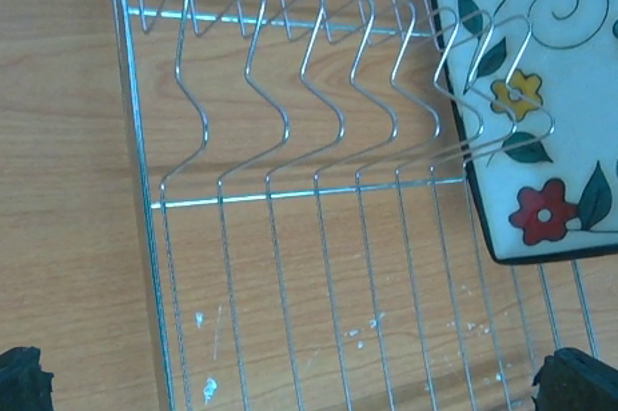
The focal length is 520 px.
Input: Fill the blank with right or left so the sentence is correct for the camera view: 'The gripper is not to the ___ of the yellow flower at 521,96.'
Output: right
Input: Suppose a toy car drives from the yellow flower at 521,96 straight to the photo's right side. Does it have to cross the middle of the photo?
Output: no
